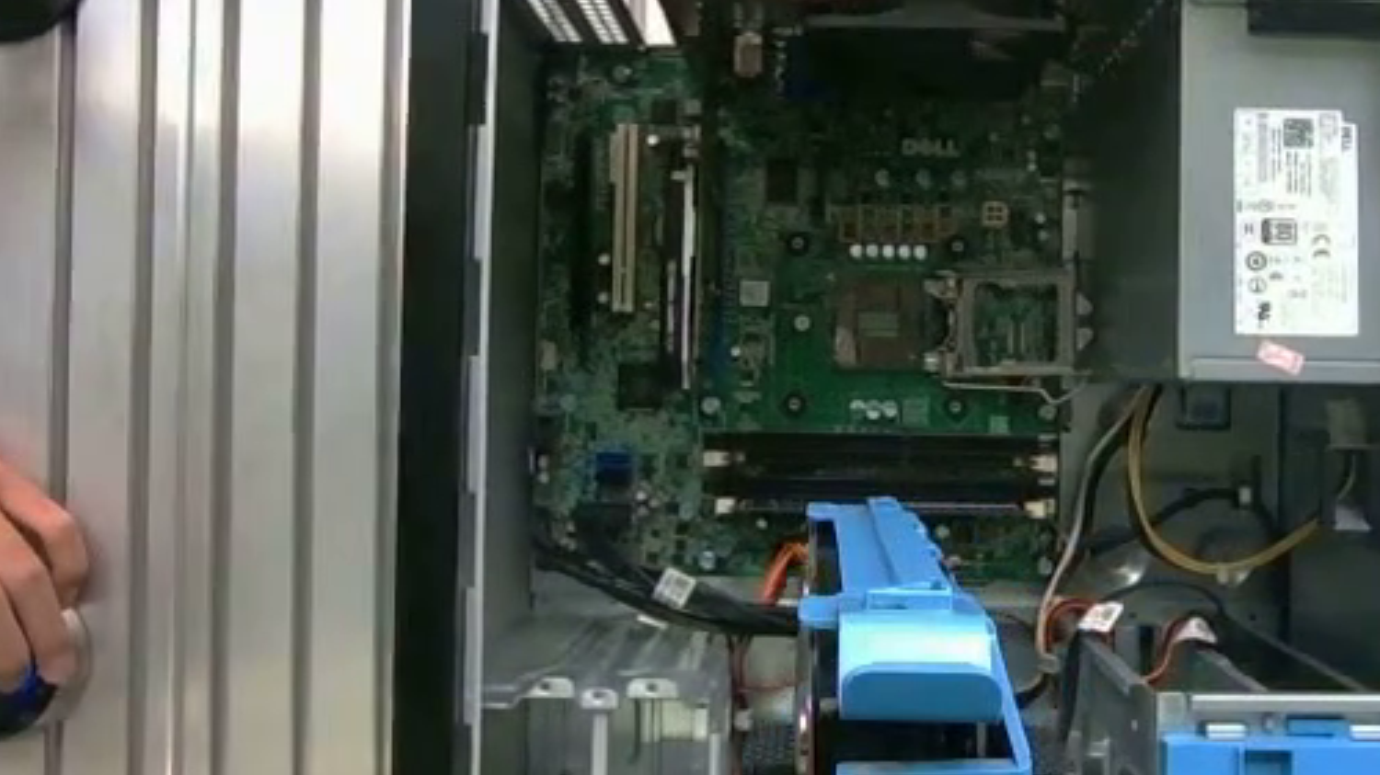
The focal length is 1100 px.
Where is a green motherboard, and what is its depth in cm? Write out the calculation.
Location: (810, 290)
Edge pixels: (801, 528), (814, 93)
Apparent span = √((814 − 801)² + (528 − 93)²) = 435 px
Physical span ≈ 20.2 cm
Depth = focal length × physical span ÷ apparent span = 1100 × 20.2 ÷ 435 = 51.1 cm
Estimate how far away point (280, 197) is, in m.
0.529
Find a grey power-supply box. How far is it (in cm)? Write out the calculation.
Location: (1251, 153)
Edge pixels: (1244, 379), (1259, 18)
Apparent span = √((1259 − 1244)² + (379 − 18)²) = 361 px
Physical span ≈ 12.4 cm
Depth = focal length × physical span ÷ apparent span = 1100 × 12.4 ÷ 361 = 37.8 cm
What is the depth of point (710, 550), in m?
0.504
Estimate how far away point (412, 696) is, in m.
0.349
